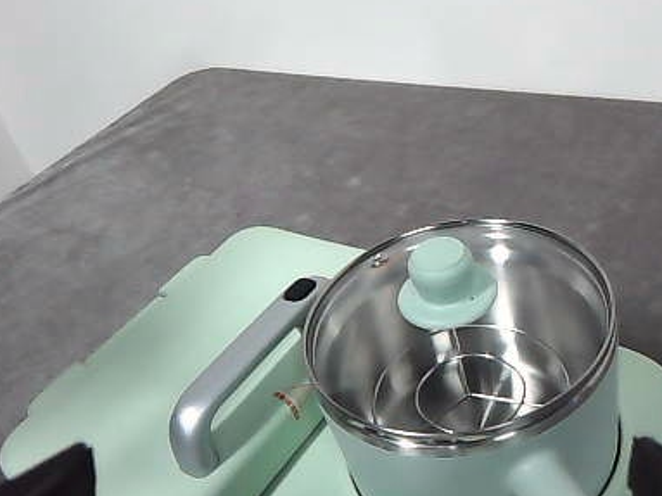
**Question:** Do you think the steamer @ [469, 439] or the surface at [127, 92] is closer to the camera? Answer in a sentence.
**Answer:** The nearer to the camera, of the steamer @ [469, 439] and the surface at [127, 92], is the steamer @ [469, 439].

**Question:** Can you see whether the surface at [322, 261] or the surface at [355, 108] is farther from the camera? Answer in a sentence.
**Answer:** Of the pair the surface at [322, 261] and the surface at [355, 108], the one farther out is the surface at [355, 108].

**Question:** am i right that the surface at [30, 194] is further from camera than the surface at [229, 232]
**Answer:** Yep

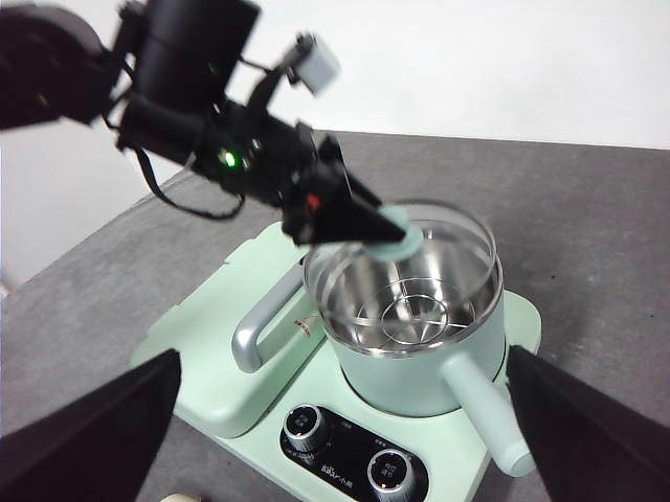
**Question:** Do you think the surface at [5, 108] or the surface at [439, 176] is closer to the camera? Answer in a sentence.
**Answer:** The nearer to the camera, of the surface at [5, 108] and the surface at [439, 176], is the surface at [5, 108].

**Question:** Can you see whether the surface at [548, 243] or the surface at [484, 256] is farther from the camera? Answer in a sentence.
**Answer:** Of the pair the surface at [548, 243] and the surface at [484, 256], the one farther out is the surface at [548, 243].

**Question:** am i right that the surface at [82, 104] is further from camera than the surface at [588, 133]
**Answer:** Nope

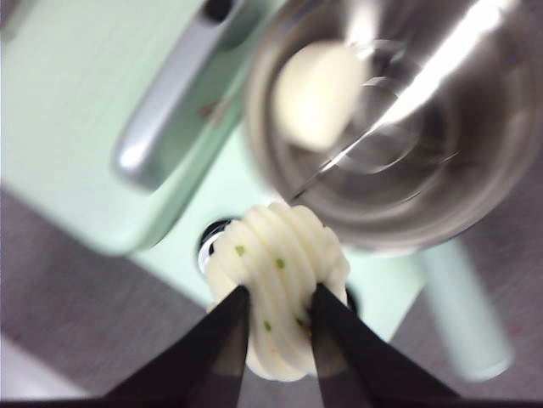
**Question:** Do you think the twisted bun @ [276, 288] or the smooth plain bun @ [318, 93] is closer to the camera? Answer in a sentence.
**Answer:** The nearer to the camera, of the twisted bun @ [276, 288] and the smooth plain bun @ [318, 93], is the twisted bun.

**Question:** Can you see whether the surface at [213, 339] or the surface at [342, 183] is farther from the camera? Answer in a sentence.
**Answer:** Of the pair the surface at [213, 339] and the surface at [342, 183], the one farther out is the surface at [342, 183].

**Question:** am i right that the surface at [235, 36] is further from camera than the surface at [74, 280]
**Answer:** Nope

